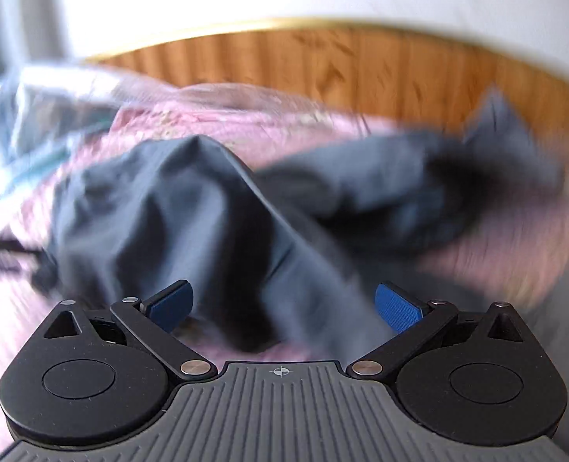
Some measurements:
depth check: the spot at <250, 393> vs the spot at <314, 78>, which is farther
Answer: spot at <314, 78>
How far is the headboard at pixel <356, 65> from me, looking through this camera? Measure in millimeters. Roughly is fine. Leave out the unit.
Answer: 508
How far is the spot at <131, 67> from where the picture was taken? Measure in millimeters. Roughly is fine. Leave out the unit.
Answer: 560
Judging by depth only, is the spot at <260, 49> nearer to the viewer than the spot at <218, 376>?
Answer: Nope.
Give me the depth of the spot at <266, 117>. Measure in millimeters. Roughly is fine. Leave out the unit.
Answer: 603
What depth would a depth sensor at the camera report for the spot at <78, 320>? Measure in millimeters. Roughly is fine. Leave out the unit.
Answer: 71
how far the spot at <260, 49> from the headboard at pixel <356, 65>
Measure in millimeters. Roughly is fine. Leave out the unit.
Answer: 200
